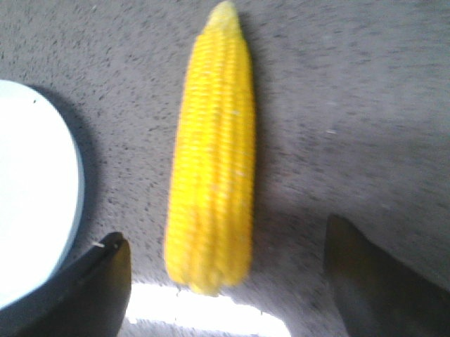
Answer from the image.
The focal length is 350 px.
[request] With the least rotation, the arm should get the plate at x=31, y=197 off the edge of the image. Should the camera yaw right or left? Answer in JSON.
[reply] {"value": "right"}
[request] If the plate at x=31, y=197 were knocked straight sideways toward the farther of the photo's left and right edges, which edge would it head for, left or right? Answer in JSON.
[reply] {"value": "right"}
